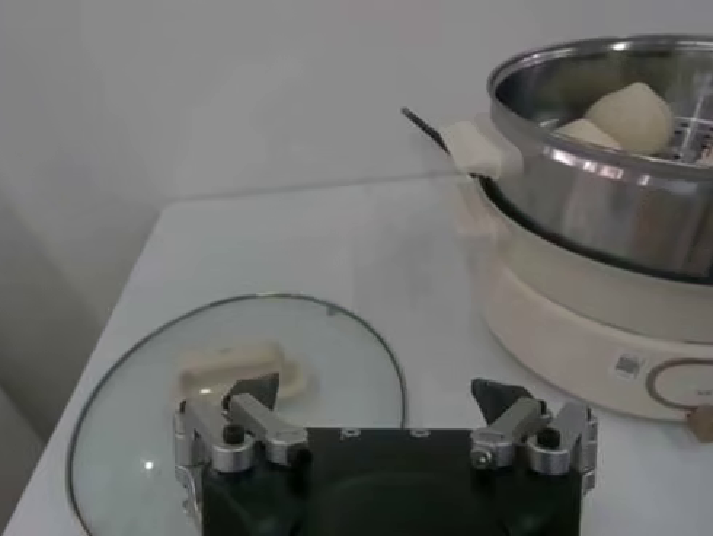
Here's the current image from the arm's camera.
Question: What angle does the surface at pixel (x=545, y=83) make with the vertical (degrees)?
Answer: 23

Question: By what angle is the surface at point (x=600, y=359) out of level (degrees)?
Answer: 87

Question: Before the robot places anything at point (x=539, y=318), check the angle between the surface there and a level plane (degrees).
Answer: 87

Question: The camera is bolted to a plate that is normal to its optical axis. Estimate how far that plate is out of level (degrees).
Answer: 51

